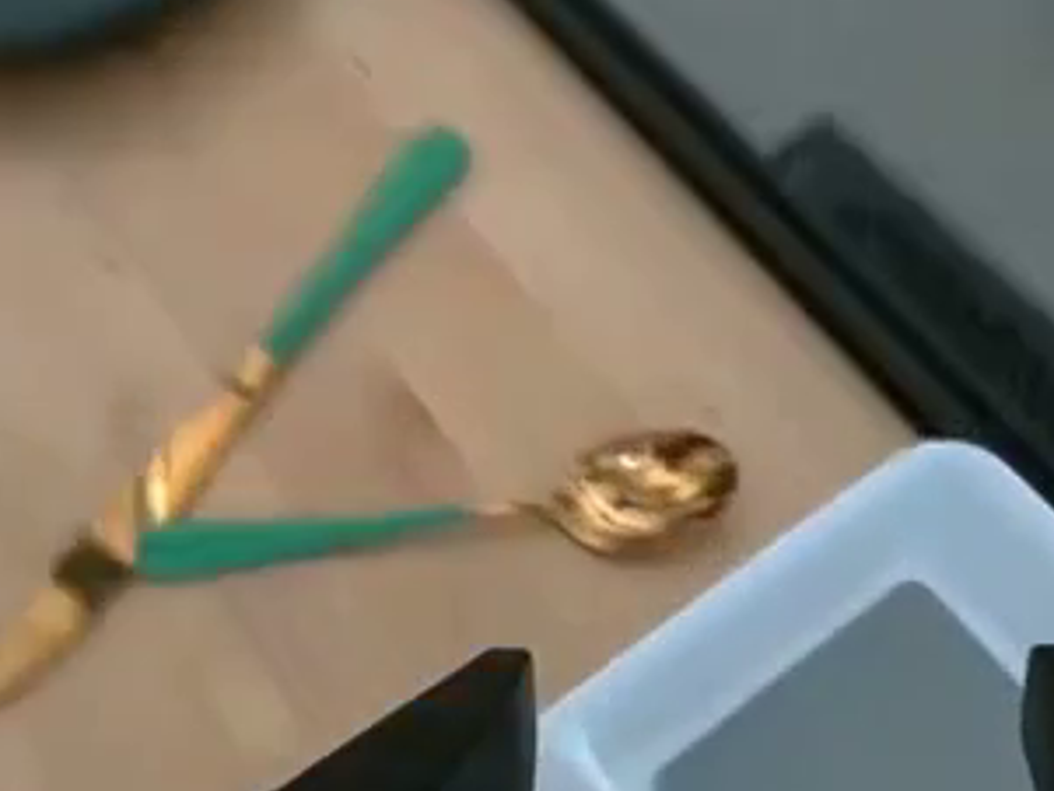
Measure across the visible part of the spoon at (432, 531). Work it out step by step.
Real size ≈ 16.0 cm
Edges: (174, 580), (735, 474)
Size in the image = √((735 - 174)² + (580 - 474)²) = 571 px
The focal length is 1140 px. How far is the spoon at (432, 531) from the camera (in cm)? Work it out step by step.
Depth = focal length · real size / size in the image = 1140 · 16.0 / 571 = 31.9 cm
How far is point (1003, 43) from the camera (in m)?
1.567
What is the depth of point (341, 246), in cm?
36.2
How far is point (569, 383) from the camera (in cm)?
34.1
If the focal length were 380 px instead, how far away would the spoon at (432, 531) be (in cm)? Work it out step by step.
Depth = focal length · real size / size in the image = 380 · 16.0 / 571 = 10.6 cm
